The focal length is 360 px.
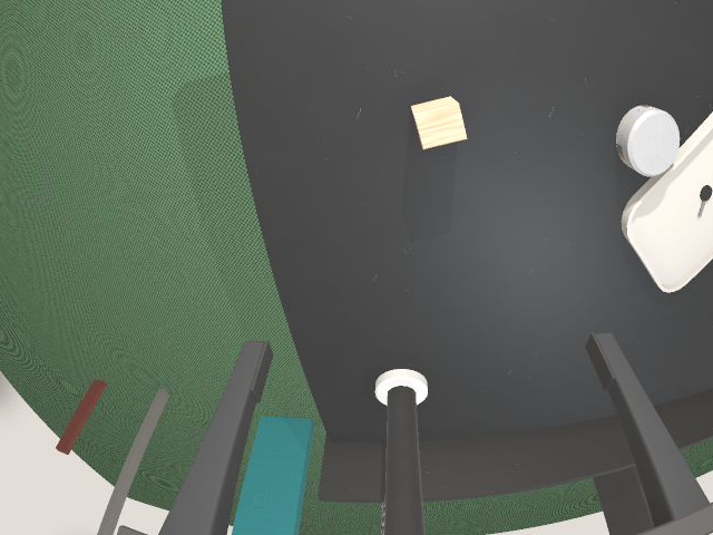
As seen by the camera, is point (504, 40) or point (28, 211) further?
point (28, 211)

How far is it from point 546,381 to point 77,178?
177.1cm

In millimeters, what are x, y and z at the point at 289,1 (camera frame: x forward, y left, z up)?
(302, 77, 272)

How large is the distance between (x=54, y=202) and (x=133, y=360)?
1002mm

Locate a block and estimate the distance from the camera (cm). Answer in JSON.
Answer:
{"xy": [439, 122], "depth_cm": 31.0}

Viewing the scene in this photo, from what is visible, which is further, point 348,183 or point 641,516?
point 641,516

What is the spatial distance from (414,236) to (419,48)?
8.76 inches

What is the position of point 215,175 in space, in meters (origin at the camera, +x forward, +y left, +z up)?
(1.170, 0.492, 0.314)

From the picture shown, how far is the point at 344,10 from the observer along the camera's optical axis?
30.5 cm

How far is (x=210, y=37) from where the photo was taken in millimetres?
910

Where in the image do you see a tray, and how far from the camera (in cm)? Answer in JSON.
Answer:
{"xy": [677, 201], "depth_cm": 36.0}

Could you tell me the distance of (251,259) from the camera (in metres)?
1.348

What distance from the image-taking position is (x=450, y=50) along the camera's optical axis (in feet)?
1.040

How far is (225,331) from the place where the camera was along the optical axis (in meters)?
1.584

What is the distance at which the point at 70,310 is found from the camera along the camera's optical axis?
5.480 ft

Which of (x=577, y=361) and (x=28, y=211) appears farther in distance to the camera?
(x=28, y=211)

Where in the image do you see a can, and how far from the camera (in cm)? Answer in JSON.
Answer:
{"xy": [647, 139], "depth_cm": 29.9}

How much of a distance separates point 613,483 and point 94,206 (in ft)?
7.804

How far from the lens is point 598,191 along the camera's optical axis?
14.85 inches

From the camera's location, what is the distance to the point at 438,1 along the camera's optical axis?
289 millimetres
